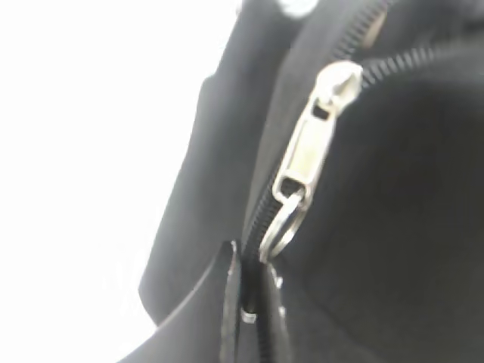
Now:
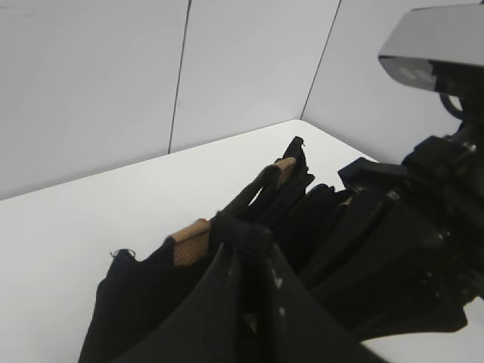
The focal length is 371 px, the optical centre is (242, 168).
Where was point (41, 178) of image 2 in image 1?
out of view
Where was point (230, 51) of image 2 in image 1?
out of view
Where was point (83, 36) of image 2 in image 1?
out of view
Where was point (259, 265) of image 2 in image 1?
on the gripper
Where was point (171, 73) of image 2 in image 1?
out of view
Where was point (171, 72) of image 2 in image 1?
out of view
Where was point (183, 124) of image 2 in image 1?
out of view
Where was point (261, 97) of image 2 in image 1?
out of view
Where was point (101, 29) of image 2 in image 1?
out of view
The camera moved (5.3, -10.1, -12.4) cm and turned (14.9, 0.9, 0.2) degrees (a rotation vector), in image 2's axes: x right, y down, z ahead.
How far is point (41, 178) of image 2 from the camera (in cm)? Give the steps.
Match in image 1: out of view, so can't triangulate
Estimated depth ≈ 50.3 cm
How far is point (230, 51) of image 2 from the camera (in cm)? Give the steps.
Match in image 1: out of view, so can't triangulate
Estimated depth ≈ 64.5 cm
